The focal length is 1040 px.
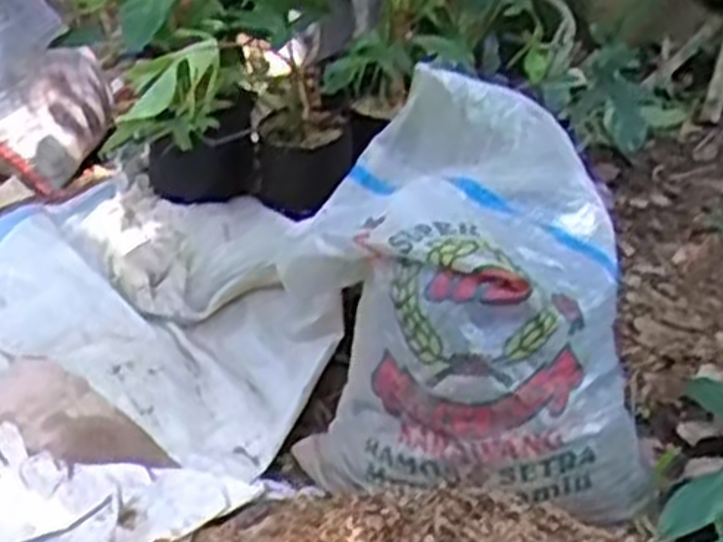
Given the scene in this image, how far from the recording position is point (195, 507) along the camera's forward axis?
1.219 metres

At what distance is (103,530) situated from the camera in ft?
3.891

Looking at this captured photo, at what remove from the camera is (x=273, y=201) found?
1.775m

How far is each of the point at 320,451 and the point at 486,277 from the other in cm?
36.4

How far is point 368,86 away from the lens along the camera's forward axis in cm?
164.1

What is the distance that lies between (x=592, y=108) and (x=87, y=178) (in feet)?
2.856

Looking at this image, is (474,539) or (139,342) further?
(139,342)

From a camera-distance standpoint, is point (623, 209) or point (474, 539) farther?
point (623, 209)

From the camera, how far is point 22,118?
1.800m

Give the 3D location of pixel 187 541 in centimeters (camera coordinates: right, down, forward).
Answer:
(-20.3, 31.6, 121.5)

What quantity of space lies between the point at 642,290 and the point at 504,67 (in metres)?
0.429

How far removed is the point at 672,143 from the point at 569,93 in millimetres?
362

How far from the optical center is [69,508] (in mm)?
1194

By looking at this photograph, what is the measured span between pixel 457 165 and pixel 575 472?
0.426 m

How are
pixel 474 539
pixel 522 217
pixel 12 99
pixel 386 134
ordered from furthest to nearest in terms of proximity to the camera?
pixel 12 99, pixel 386 134, pixel 522 217, pixel 474 539

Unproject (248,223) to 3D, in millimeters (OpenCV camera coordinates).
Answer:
(-182, -77, 1668)

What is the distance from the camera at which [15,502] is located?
116.6cm

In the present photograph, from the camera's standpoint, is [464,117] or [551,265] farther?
[464,117]

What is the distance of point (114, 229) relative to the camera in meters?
1.632

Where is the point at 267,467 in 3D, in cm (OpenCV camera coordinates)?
(-12.4, 25.8, 136.7)

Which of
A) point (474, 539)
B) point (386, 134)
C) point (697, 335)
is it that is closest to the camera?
point (474, 539)

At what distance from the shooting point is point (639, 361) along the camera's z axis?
5.101ft

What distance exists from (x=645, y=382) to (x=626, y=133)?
15.02 inches
